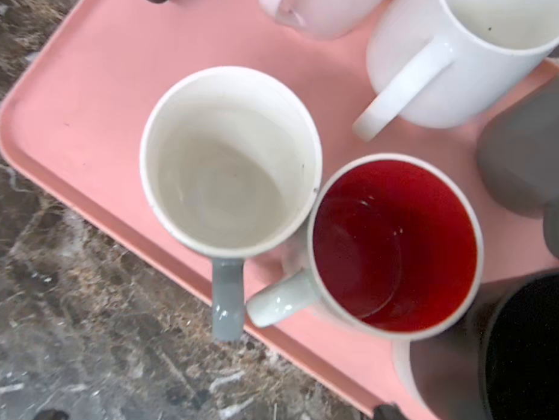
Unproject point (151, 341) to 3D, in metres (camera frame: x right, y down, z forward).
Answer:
(-0.083, 0.079, 0.253)

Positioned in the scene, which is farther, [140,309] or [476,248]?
[140,309]

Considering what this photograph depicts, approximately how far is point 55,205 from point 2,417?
0.415 feet

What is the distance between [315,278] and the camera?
194 mm

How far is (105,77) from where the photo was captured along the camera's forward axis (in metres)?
0.273

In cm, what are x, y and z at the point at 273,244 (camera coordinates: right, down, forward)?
(-0.4, 1.4, 17.2)

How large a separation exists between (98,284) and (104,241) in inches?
1.05

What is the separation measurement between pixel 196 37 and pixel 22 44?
0.425ft

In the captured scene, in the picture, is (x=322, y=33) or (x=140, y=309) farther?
(x=322, y=33)

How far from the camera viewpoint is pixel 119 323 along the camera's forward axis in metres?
0.251

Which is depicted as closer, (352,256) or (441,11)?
(441,11)

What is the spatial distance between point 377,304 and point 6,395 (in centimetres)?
23.9

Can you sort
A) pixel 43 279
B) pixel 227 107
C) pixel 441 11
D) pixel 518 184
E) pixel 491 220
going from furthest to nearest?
1. pixel 491 220
2. pixel 518 184
3. pixel 43 279
4. pixel 441 11
5. pixel 227 107

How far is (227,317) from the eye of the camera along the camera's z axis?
178mm

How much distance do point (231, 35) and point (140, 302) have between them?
192 mm

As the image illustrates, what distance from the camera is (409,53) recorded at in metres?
0.252

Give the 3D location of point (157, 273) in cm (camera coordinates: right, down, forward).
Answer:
(-8.2, 4.0, 26.1)

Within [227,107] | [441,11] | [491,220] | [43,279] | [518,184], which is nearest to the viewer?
[227,107]

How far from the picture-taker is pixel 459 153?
31.1 centimetres

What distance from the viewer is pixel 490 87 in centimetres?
25.2

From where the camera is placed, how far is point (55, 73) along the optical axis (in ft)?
0.873

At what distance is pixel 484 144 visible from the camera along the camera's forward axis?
305mm

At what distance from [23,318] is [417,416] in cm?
25.7
